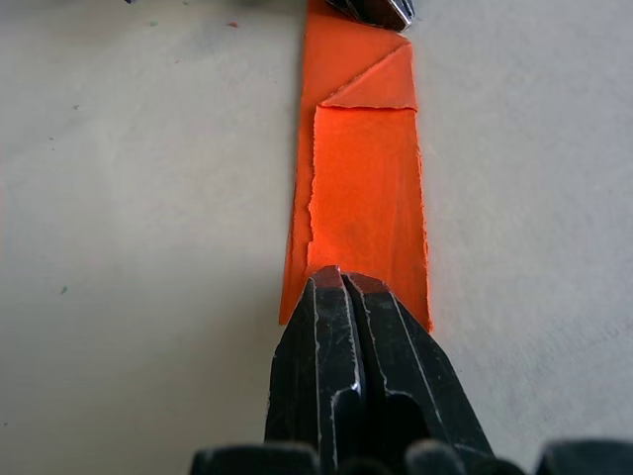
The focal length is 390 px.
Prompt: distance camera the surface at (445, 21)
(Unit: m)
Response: The z-distance from the camera to the surface at (445, 21) is 0.15 m.

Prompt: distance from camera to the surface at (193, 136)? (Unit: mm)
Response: The depth of the surface at (193, 136) is 140 mm.

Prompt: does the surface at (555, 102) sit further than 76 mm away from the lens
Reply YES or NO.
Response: YES

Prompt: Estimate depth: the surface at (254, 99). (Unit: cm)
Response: The surface at (254, 99) lies at roughly 14 cm from the camera.

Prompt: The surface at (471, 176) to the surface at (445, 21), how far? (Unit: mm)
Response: Measured in 3D, the distance from the surface at (471, 176) to the surface at (445, 21) is 69 mm.

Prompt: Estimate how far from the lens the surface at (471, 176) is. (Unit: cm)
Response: The surface at (471, 176) has a depth from the camera of 12 cm.

